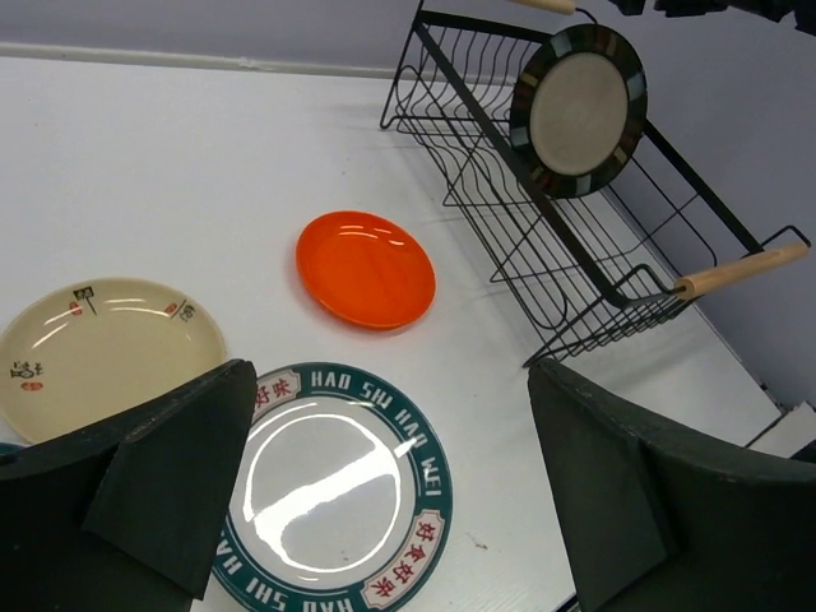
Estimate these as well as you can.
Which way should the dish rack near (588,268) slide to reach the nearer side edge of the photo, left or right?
Right.
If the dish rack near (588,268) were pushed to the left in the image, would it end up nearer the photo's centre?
Yes.
